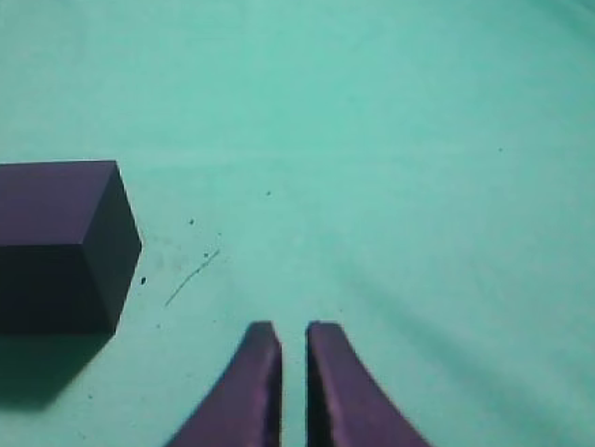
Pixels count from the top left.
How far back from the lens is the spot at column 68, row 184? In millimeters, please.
282mm
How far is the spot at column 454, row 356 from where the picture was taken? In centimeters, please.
26.9cm
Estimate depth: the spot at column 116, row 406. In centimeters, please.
26.1cm
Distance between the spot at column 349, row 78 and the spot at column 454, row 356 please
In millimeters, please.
230mm
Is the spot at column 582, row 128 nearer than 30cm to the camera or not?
no
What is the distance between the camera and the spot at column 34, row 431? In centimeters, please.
25.6cm
